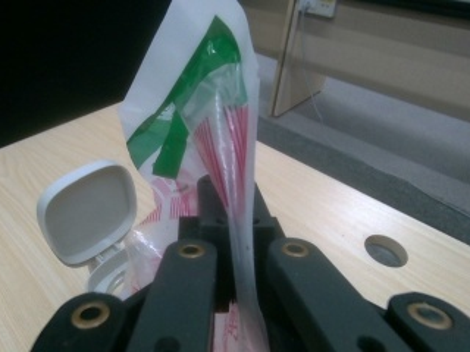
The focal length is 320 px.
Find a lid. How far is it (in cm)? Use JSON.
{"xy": [87, 203], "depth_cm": 23.3}
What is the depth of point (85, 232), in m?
0.244
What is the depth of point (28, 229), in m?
0.407
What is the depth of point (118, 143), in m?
0.554
